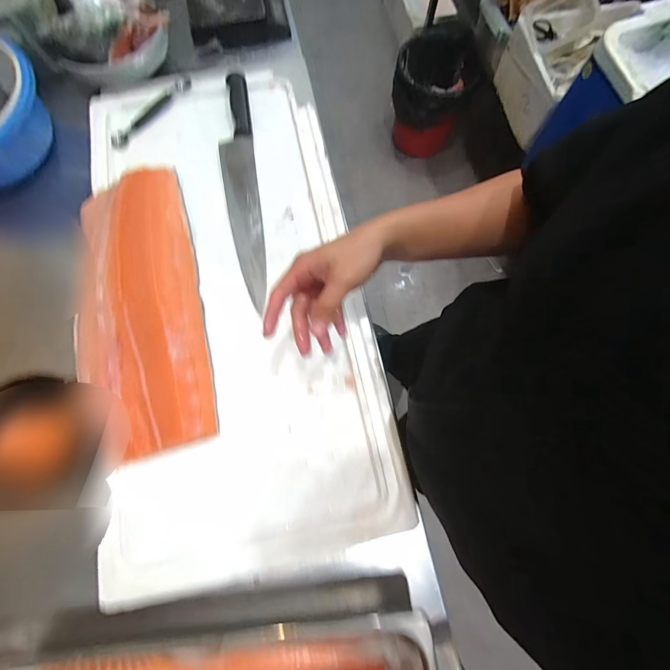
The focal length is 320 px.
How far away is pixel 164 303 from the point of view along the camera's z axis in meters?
0.45

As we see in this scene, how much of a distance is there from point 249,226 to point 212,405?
0.28 meters

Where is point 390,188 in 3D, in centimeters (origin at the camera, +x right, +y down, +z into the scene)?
(28.1, -74.6, 164.8)

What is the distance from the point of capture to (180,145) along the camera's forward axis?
544 millimetres

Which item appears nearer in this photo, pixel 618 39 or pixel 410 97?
pixel 618 39

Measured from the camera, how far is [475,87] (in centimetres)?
136.5

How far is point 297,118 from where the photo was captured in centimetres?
56.1

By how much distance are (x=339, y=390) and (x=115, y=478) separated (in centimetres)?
30.2

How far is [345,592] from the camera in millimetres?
443

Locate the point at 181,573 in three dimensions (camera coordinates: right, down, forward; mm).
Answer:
(-181, 281, 381)

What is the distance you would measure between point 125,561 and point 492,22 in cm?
177.0

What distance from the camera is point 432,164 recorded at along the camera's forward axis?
5.289 ft

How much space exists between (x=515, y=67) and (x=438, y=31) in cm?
65.2

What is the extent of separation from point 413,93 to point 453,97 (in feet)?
0.55

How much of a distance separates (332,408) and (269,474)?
0.11 meters

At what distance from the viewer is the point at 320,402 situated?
0.44m

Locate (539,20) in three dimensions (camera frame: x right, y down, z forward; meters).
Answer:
(0.633, -0.977, 1.003)

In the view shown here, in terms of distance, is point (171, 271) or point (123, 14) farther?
point (123, 14)

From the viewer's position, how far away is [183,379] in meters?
0.41

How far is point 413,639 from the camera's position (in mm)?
363

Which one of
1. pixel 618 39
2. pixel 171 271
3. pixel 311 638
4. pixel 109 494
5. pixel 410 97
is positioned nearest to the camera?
pixel 311 638

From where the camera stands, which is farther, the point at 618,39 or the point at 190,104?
the point at 618,39

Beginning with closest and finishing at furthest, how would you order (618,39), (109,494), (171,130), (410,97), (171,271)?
(109,494) < (171,271) < (171,130) < (618,39) < (410,97)
